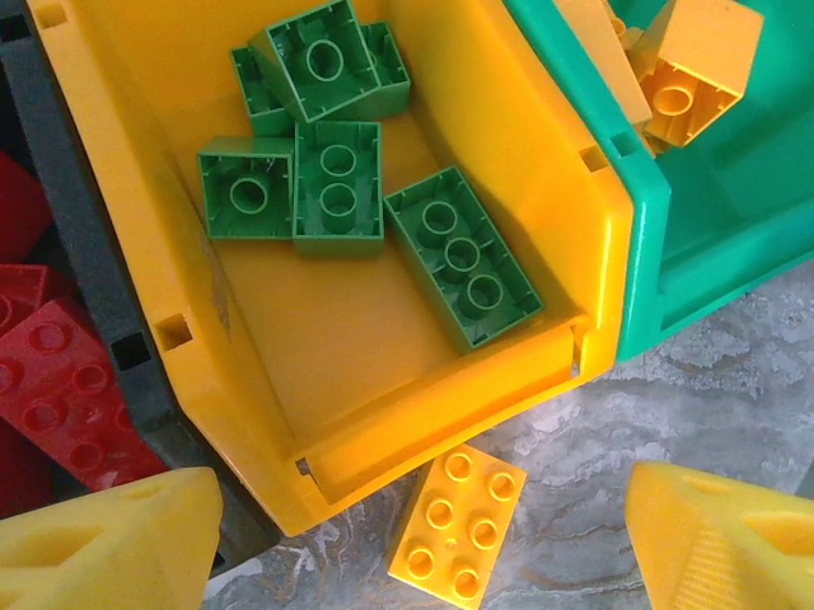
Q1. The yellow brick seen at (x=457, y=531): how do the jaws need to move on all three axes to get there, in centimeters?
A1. 1.3 cm to the right / 6.6 cm down / 4.7 cm forward

